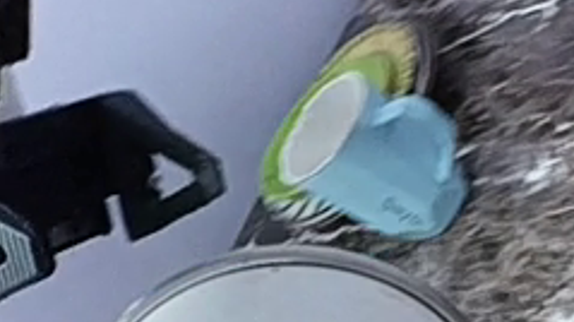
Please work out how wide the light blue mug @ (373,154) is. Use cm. approx. 12.4cm
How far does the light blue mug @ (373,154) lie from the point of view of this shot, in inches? approx. 20.0in
